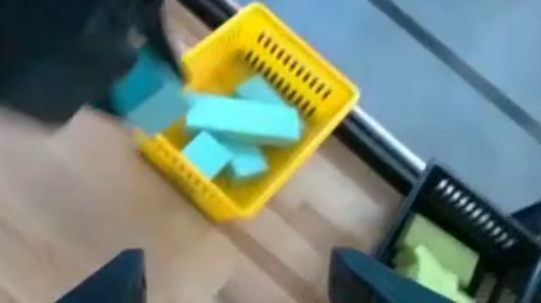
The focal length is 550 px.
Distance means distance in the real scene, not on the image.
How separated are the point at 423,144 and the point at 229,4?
1332 mm

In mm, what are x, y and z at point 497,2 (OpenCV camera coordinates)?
(836, -555, 2226)

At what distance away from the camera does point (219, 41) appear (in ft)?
1.42

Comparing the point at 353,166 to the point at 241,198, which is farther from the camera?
the point at 353,166

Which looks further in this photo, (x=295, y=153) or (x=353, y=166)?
(x=353, y=166)

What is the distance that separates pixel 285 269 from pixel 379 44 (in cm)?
155.9

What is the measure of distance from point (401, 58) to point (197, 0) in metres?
1.48

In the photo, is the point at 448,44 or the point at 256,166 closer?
the point at 256,166

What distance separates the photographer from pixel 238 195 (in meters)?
0.42

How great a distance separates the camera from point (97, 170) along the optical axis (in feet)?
1.29

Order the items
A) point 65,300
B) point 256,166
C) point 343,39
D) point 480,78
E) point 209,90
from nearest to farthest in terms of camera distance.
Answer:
point 65,300 < point 256,166 < point 209,90 < point 343,39 < point 480,78

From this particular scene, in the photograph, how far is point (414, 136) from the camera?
1.73 m

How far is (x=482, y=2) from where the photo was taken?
2190 mm

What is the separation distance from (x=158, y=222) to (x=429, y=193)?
218 mm

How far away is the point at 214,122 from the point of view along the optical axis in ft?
1.33

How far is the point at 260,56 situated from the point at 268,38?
1.9 cm

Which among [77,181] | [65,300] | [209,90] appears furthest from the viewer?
[209,90]

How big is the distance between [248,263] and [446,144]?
1469mm

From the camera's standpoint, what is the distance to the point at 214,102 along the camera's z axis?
1.361 feet

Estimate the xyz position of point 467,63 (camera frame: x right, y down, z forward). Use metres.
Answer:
(0.655, -0.295, 1.994)

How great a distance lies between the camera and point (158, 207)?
0.40m

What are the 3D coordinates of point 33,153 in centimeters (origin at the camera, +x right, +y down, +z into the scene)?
(-17.1, 0.1, 37.8)

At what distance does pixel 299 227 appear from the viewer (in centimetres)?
43.4
